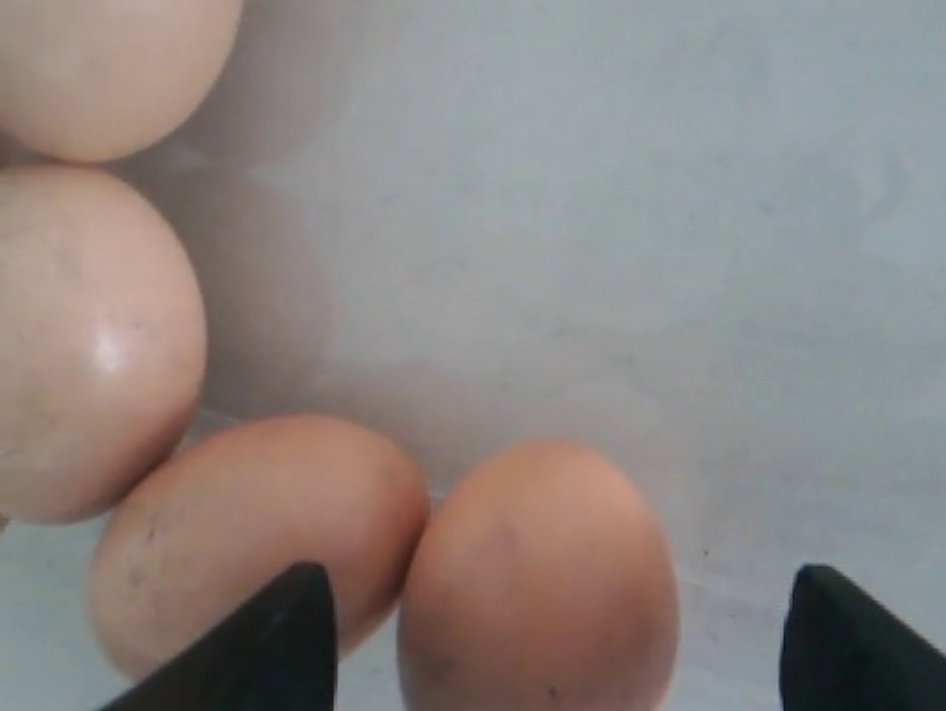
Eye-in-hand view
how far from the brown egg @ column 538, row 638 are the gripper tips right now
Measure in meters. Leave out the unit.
0.005
